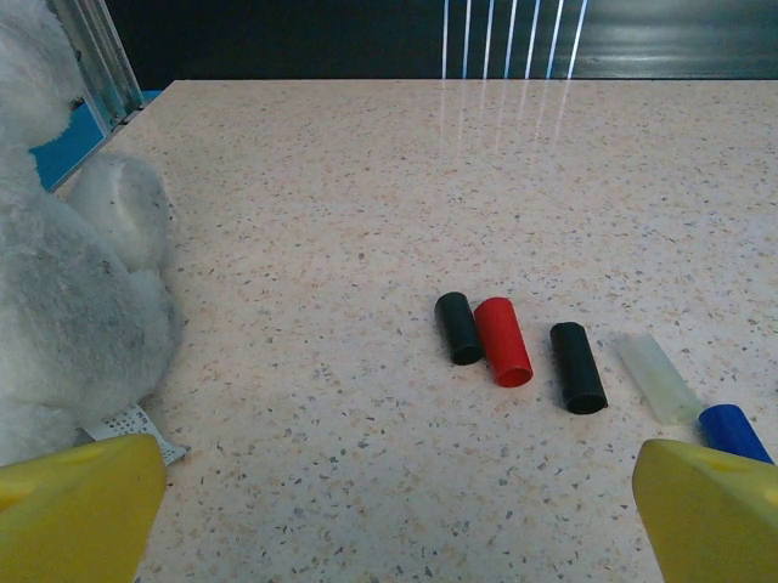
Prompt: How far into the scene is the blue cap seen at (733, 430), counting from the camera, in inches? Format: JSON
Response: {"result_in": 6.6}

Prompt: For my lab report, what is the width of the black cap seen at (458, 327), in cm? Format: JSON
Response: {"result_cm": 1.4}

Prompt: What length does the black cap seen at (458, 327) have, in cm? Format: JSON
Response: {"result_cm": 3.3}

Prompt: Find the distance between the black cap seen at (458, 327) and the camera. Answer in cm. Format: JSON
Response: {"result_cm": 20.4}

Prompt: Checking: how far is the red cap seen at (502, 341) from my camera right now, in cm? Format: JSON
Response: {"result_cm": 19.6}

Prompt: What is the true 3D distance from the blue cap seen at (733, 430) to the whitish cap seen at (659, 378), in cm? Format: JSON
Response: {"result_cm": 3.4}

